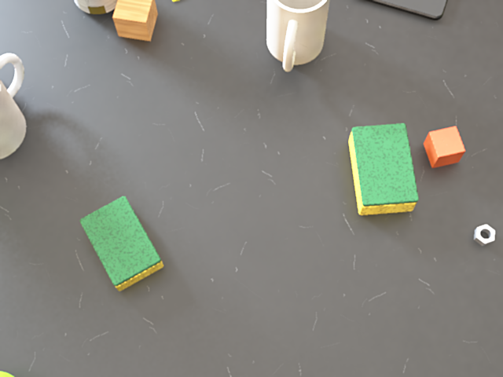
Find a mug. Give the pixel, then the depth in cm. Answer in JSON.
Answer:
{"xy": [296, 29], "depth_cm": 83.0}

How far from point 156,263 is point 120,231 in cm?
5.3

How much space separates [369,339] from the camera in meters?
0.800

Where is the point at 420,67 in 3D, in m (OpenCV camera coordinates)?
(0.204, -0.146, 0.917)

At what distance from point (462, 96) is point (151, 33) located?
15.14 inches

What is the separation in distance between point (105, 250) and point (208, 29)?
1.021ft

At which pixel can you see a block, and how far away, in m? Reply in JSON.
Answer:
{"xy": [135, 18], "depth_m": 0.898}

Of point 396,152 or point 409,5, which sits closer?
point 396,152

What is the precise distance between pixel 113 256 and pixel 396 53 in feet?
1.375

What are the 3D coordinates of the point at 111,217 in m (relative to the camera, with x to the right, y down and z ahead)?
(-0.152, 0.032, 0.822)

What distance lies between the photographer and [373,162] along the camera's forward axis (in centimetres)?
83.5

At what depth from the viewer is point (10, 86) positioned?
0.883 metres

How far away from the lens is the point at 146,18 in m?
0.898

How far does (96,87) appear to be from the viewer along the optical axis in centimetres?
91.1

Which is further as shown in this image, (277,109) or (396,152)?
(277,109)

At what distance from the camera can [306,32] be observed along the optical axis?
33.70 inches

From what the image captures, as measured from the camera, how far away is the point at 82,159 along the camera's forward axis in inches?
34.54

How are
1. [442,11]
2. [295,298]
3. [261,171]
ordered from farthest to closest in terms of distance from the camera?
[442,11]
[261,171]
[295,298]

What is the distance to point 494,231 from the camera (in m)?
0.831
